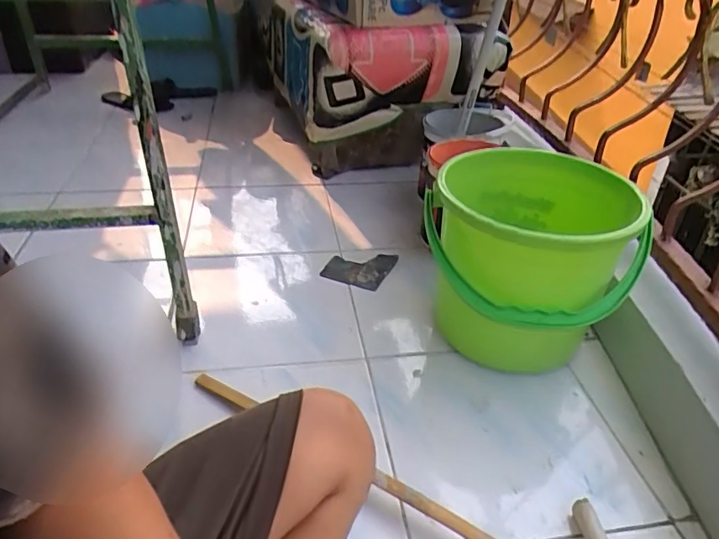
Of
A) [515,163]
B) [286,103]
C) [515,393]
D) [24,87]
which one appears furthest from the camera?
[24,87]

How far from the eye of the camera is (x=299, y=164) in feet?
4.768

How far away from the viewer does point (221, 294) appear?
3.109 feet

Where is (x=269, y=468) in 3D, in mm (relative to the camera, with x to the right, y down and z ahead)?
(-81, 178, 475)

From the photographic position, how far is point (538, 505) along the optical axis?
2.020 feet

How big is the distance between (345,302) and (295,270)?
14.0cm

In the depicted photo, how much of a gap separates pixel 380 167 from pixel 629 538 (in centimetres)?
111.6

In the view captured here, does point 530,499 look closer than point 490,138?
Yes

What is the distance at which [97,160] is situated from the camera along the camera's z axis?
1.676 m

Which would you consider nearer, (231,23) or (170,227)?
(170,227)

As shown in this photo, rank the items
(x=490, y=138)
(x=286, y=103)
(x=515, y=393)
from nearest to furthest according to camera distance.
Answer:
(x=515, y=393) → (x=490, y=138) → (x=286, y=103)

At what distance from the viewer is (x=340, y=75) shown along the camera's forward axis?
4.294ft

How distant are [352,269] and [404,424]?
35.7 centimetres

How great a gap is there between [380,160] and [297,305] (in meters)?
0.724

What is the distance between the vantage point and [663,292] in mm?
774

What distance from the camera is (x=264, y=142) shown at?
162.7 cm

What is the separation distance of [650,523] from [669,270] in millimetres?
354

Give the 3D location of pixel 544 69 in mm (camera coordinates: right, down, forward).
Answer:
(564, -610, 1612)

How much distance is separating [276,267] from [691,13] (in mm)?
957

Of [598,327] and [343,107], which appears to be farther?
[343,107]

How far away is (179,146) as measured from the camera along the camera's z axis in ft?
5.201

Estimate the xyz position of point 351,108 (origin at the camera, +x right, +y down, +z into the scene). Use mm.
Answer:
(-21, -422, 1391)

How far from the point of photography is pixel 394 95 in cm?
140.4
